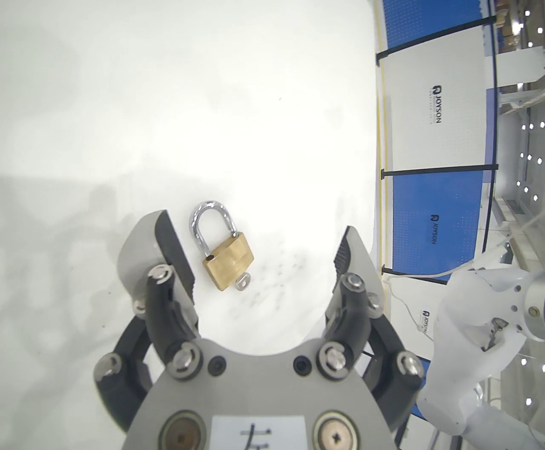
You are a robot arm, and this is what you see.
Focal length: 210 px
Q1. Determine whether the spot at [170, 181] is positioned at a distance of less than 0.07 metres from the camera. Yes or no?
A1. No.

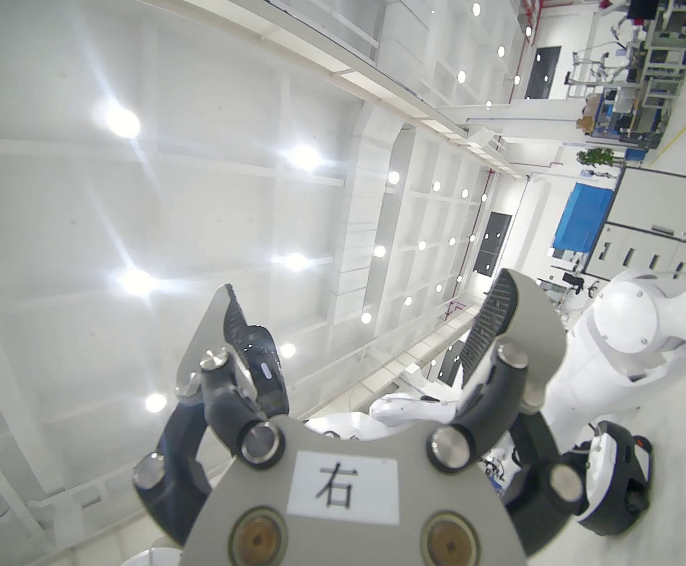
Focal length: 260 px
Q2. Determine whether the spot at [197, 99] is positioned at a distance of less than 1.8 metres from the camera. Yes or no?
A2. No.

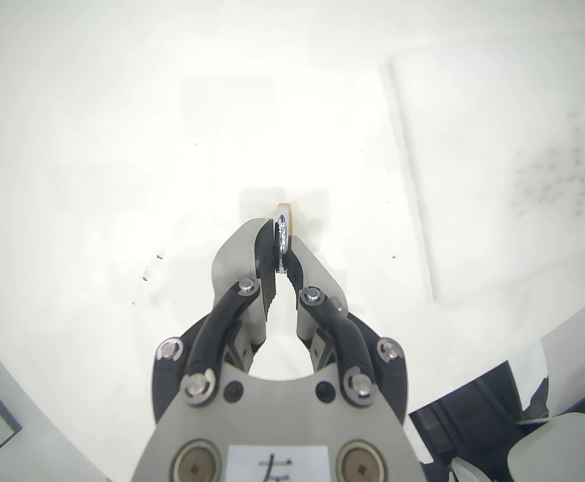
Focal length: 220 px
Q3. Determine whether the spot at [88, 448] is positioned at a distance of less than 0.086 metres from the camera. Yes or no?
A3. No.

